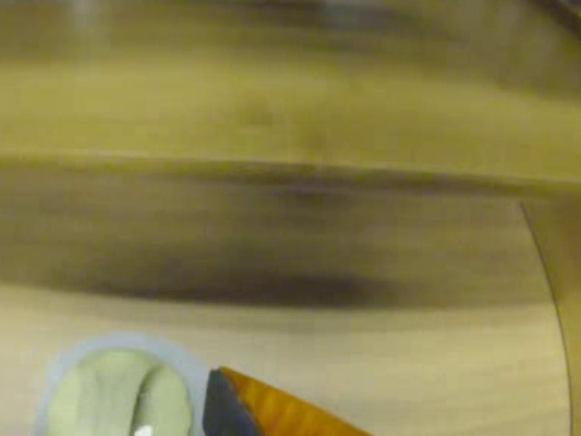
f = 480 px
nearest to cam (the point at (426, 147)|the point at (175, 321)):
The point at (426, 147).
depth diff the point at (129, 201) - the bench at (177, 80):
0.104 m.
Euclidean the point at (426, 147)–the bench at (177, 80):
0.087 m.
closest between the point at (143, 186) and the point at (300, 48):
The point at (300, 48).
Euclidean distance the point at (143, 186) to the point at (429, 216):
0.173 m.
straight-line distance the point at (175, 321) to the point at (129, 201):
0.087 m.
the point at (429, 216)/the point at (137, 244) farther from lens:
The point at (429, 216).
